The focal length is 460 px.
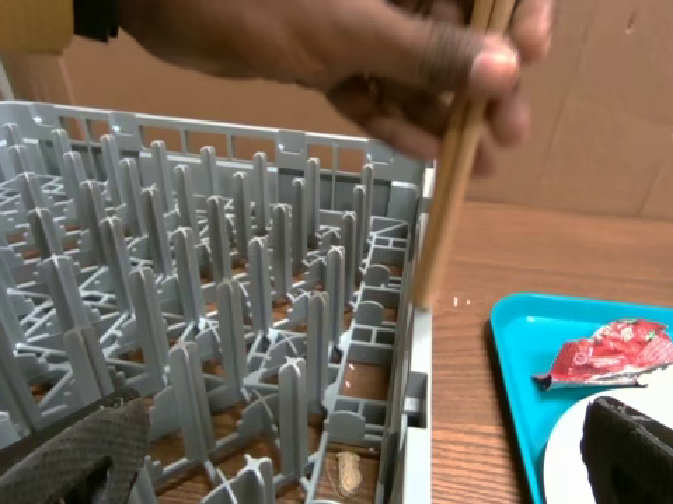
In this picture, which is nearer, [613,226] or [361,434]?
[361,434]

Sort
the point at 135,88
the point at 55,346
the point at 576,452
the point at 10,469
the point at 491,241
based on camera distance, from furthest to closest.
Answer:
the point at 135,88, the point at 491,241, the point at 55,346, the point at 576,452, the point at 10,469

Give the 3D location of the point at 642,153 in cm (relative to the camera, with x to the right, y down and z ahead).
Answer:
(38.4, -12.4, 54.2)

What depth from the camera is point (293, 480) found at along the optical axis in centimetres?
24.5

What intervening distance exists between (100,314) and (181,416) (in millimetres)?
162

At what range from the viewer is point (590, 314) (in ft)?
1.244

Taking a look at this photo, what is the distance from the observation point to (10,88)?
62.0 cm

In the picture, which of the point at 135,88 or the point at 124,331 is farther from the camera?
the point at 135,88

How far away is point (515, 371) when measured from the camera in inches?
13.02

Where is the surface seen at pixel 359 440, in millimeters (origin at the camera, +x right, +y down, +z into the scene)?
(14, 111, 267)

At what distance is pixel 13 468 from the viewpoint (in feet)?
0.210

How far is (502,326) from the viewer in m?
0.370

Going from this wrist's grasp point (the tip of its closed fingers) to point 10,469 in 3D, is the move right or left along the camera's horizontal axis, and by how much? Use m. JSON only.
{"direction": "left", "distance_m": 0.049}

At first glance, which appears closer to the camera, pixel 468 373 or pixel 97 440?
pixel 97 440

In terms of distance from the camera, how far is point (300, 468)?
0.239 m

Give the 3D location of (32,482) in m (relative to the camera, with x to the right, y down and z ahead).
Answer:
(-0.043, 0.032, 0.066)

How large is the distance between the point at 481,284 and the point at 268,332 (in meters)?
0.212

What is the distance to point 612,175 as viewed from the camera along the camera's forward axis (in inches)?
22.13

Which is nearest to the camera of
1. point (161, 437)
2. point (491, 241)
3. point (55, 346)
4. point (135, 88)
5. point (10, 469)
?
point (10, 469)

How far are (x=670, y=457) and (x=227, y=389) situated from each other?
0.828 ft

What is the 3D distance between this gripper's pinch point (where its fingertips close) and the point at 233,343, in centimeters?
18.5

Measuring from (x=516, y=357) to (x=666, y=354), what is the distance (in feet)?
0.359

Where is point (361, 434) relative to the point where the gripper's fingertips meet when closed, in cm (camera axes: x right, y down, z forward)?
(0.9, 7.3, 17.1)

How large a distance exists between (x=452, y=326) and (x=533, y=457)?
12.6 centimetres

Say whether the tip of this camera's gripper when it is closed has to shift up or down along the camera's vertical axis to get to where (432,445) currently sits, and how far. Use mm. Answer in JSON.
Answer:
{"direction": "down", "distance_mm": 86}

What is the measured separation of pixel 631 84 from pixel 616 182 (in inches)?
4.89

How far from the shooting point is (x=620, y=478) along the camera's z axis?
79 mm
